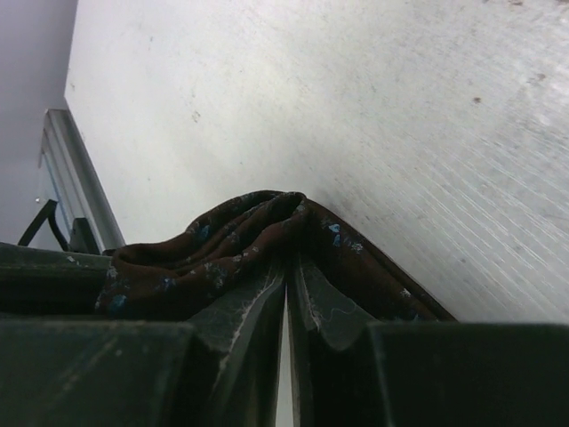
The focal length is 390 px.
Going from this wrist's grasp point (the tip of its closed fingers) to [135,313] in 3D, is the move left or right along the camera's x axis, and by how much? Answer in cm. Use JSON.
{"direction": "left", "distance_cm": 3.6}

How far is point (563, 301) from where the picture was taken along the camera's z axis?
90mm

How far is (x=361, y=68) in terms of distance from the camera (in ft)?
0.437

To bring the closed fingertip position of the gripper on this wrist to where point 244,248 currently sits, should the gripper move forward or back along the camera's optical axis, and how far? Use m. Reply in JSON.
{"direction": "back", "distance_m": 0.030}

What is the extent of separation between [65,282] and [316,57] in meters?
0.115

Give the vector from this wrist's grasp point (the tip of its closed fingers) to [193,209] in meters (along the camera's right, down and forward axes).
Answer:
(-0.053, -0.020, 0.076)

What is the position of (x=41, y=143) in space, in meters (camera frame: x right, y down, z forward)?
(-0.322, -0.092, 0.513)

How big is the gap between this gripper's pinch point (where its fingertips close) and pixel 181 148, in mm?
121

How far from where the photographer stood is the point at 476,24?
0.339 feet

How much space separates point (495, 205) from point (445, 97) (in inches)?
1.35

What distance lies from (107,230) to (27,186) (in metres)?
0.291

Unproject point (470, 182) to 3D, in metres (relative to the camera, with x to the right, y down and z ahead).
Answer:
(0.052, -0.009, 0.106)

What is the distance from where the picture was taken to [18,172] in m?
0.524

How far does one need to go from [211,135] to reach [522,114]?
0.151 metres

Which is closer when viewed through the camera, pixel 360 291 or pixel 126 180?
pixel 360 291

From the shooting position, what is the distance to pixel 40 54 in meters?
0.443

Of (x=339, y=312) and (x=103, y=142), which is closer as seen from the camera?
(x=339, y=312)

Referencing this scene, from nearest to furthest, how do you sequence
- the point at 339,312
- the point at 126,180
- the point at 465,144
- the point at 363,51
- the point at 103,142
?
the point at 339,312 → the point at 465,144 → the point at 363,51 → the point at 126,180 → the point at 103,142

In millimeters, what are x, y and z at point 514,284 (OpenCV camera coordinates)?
(60, 18, 98)

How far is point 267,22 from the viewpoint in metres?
0.171

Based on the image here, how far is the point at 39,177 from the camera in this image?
1.780ft

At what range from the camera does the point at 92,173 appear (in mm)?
387

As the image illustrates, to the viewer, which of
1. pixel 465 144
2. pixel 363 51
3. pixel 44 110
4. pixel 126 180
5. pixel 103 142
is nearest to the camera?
pixel 465 144

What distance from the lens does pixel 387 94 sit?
0.412 ft

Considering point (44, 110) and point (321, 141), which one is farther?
point (44, 110)

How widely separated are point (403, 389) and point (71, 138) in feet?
1.640

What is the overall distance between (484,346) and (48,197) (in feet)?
1.890
